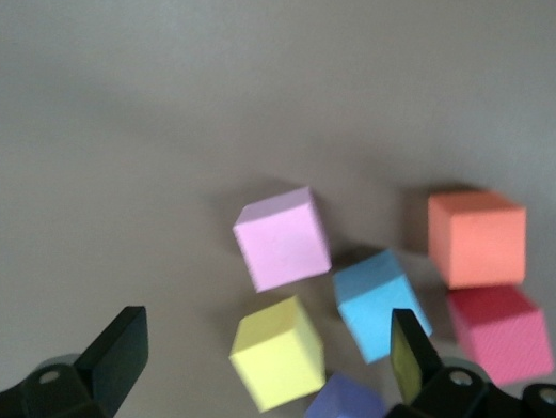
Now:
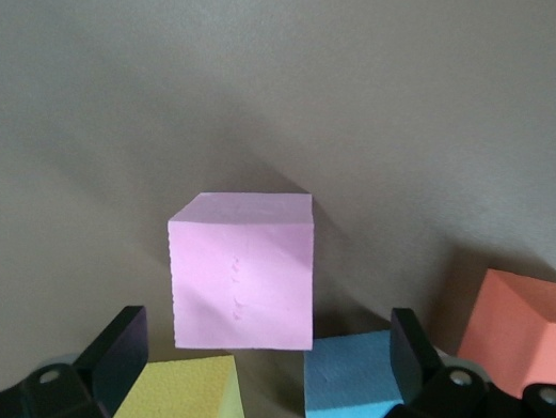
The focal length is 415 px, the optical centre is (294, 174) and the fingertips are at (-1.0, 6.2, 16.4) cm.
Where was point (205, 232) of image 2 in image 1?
[253, 227]
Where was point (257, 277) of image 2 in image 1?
[287, 241]
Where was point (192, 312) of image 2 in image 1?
[259, 270]
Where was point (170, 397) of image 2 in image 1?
[264, 327]
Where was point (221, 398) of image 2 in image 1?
[293, 320]
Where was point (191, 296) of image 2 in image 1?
[256, 262]
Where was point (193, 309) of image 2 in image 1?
[259, 269]
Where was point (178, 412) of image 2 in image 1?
[271, 331]
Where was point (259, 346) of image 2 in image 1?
[301, 277]
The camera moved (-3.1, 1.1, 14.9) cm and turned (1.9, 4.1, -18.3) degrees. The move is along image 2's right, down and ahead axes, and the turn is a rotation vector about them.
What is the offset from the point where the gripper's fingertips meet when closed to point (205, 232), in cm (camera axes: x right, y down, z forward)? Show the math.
Same point in image 1: (253, 227)
Lens distortion: small, but the parallax is too slight for a reliable depth
Depth by eye ≈ 17.6 cm
Right of the camera = (x − centre x) × depth ÷ focal length = (205 − 294) × 17.6 ÷ 415 = -3.8 cm
Down from the camera = (y − centre y) × depth ÷ focal length = (232 − 174) × 17.6 ÷ 415 = 2.5 cm
From the fingertips = (right, down, depth) − fingertips = (-3.8, 2.5, 17.6) − (-1.0, 6.2, 16.4) = (-2.8, -3.7, 1.2) cm
If I closed now, would that point be between the fingertips? no
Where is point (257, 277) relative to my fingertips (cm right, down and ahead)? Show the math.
Same point in image 1: (287, 241)
Lens distortion: small
With the camera's turn undone = (287, 241) rotated by (-1.9, -4.1, 18.3) degrees = (234, 245)
Shift in y = 245 − 277 = -32 px
Pixels from centre = 245 − 174 = 71 px
Depth = (focal length × move down − pixels from centre × move ahead) ÷ shift = (415 × 1.1 − 71 × 14.9) ÷ (-32) = (456.5 − 1057.9) ÷ (-32) = -601.4 ÷ (-32) = 18.8 cm
Right of the camera = (x − centre x) × depth ÷ focal length = (257 − 294) × 18.8 ÷ 415 = -1.7 cm
Down from the camera = (y − centre y) × depth ÷ focal length = (277 − 174) × 18.8 ÷ 415 = 4.7 cm
From the fingertips = (right, down, depth) − fingertips = (-1.7, 4.7, 18.8) − (-1.0, 6.2, 16.4) = (-0.7, -1.5, 2.4) cm
If I closed now, would that point be between the fingertips? no
